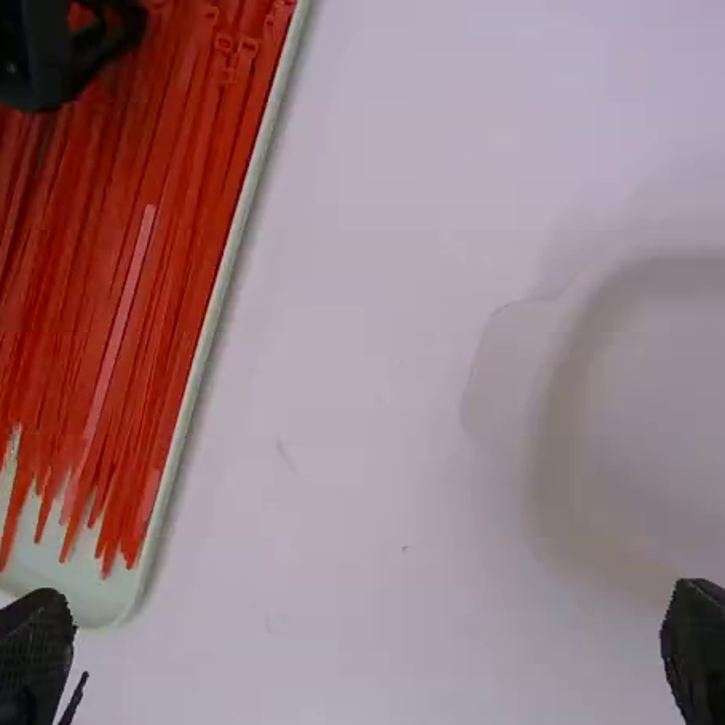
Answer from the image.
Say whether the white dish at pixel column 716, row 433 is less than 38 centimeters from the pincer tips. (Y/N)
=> Y.
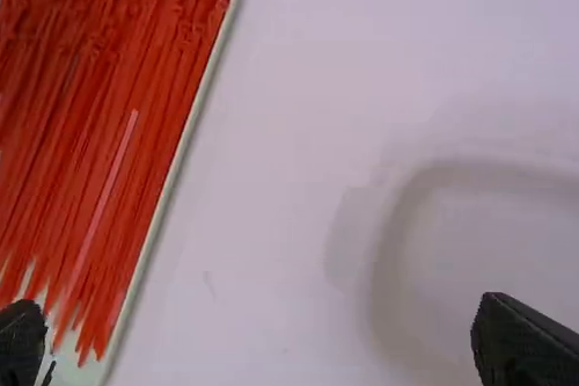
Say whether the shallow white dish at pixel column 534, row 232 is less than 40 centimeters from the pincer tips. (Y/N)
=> Y.
